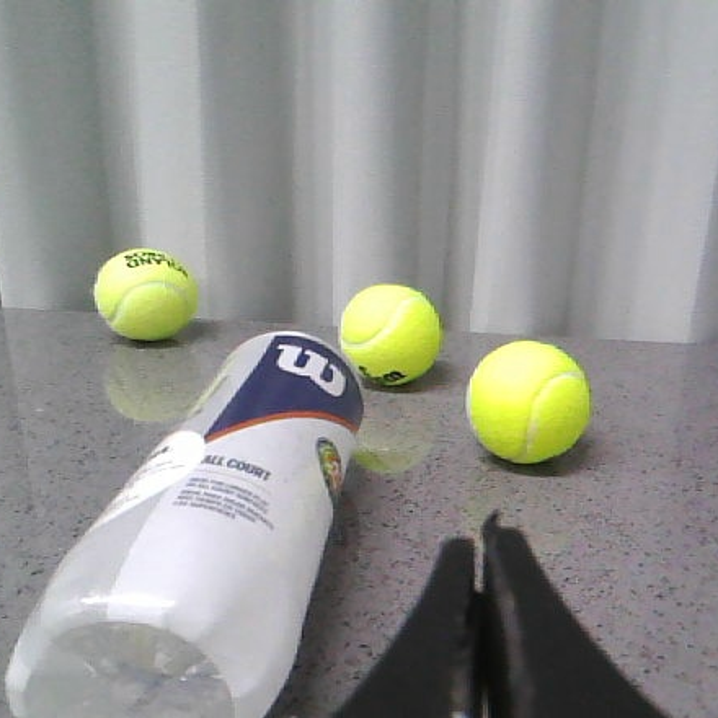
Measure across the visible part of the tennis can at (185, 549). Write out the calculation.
Actual span ≈ 7.1 cm
Edge pixels: (115, 498), (300, 634)
Span in the image = √((300 - 115)² + (634 - 498)²) = 230 px
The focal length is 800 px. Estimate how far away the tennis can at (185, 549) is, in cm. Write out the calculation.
Distance from the camera = focal length · actual span / span in the image = 800 · 7.1 / 230 = 24.7 cm
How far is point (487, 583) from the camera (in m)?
0.098
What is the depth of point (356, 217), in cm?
63.6
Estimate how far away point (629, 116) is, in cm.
63.1
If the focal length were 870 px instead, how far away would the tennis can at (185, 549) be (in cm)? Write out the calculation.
Distance from the camera = focal length · actual span / span in the image = 870 · 7.1 / 230 = 26.9 cm
